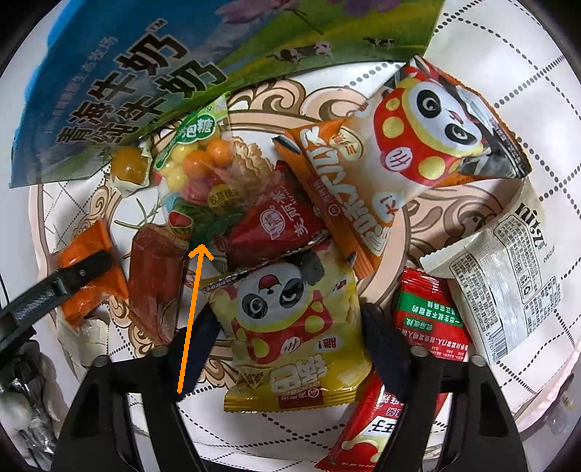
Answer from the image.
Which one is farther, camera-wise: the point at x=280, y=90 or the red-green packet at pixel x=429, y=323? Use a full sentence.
From the camera's viewpoint, the farther of the point at x=280, y=90 and the red-green packet at pixel x=429, y=323 is the point at x=280, y=90.
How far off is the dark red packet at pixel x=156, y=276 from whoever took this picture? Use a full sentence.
The dark red packet at pixel x=156, y=276 lies at roughly 12.6 cm from the camera.
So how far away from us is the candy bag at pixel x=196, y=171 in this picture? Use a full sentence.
The estimated depth of the candy bag at pixel x=196, y=171 from the camera is 11.1 cm.
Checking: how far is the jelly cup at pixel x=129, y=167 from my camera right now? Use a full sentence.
Relative to the camera, the jelly cup at pixel x=129, y=167 sits at a depth of 12.9 cm.
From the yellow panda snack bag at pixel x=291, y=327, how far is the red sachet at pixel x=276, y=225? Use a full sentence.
The vector from the yellow panda snack bag at pixel x=291, y=327 to the red sachet at pixel x=276, y=225 has a length of 4.5 cm.
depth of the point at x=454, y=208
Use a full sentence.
In this image, the depth of the point at x=454, y=208 is roughly 9.0 cm.
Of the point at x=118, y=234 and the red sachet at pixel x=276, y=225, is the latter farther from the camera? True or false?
false
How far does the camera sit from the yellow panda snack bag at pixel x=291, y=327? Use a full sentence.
From the look of it, the yellow panda snack bag at pixel x=291, y=327 is 9.4 cm from the camera.
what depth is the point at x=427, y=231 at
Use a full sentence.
The scene depth at the point at x=427, y=231 is 9.5 cm.
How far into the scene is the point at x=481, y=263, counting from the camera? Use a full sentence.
The range from the camera to the point at x=481, y=263 is 7.4 cm.
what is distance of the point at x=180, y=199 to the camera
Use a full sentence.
From where the picture was taken, the point at x=180, y=199 is about 11.3 cm away.
